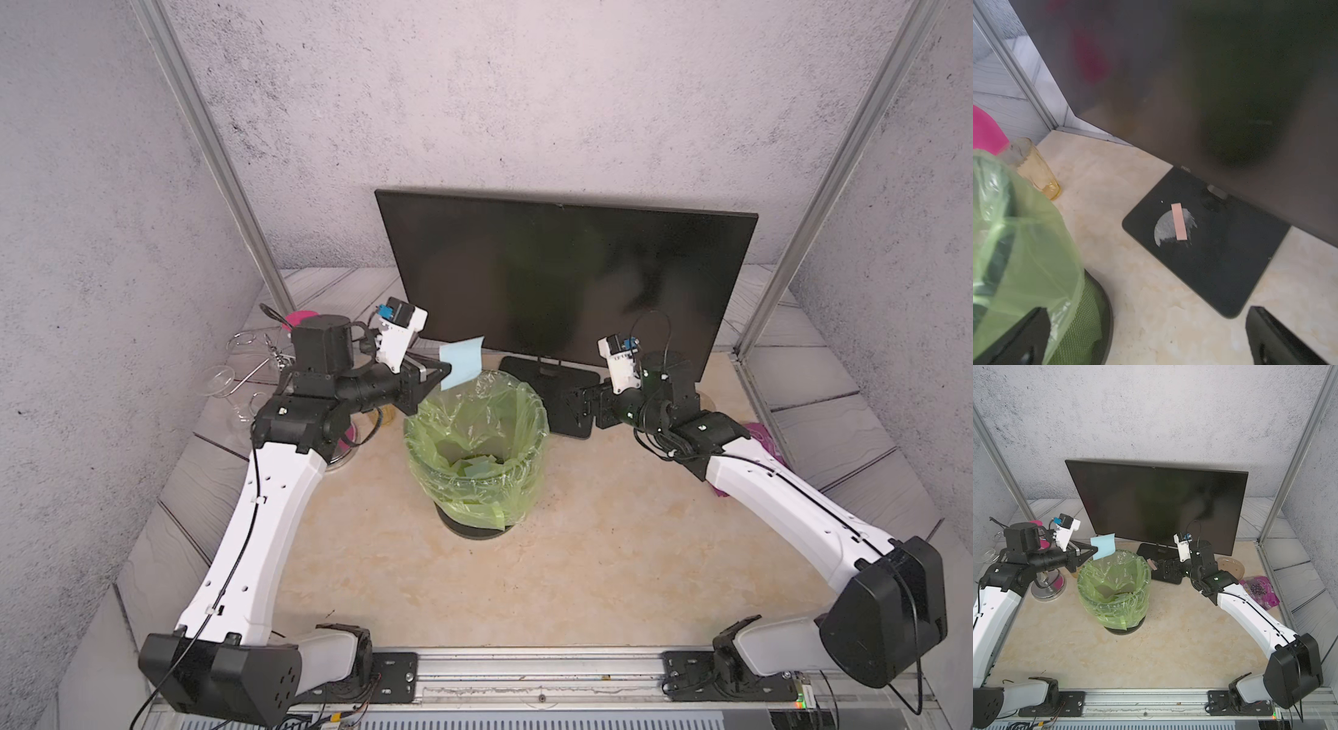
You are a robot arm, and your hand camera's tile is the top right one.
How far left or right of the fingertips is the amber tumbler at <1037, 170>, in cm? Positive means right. -25
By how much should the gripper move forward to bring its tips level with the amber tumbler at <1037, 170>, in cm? 35
